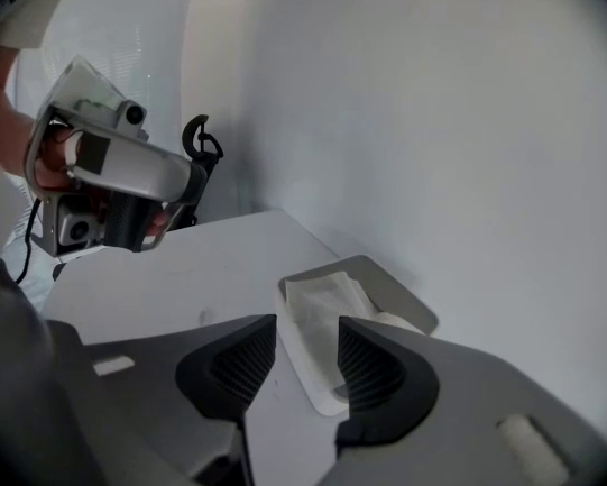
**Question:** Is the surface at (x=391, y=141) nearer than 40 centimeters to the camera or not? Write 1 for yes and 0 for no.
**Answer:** 1

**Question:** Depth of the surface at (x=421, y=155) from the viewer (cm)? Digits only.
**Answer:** 17.2

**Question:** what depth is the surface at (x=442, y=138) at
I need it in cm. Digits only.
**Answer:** 14.4

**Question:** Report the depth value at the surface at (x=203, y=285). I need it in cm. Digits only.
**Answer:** 26.5

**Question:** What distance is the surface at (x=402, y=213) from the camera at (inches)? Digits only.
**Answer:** 8.6

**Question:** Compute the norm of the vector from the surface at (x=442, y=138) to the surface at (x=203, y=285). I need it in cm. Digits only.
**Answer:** 40.5

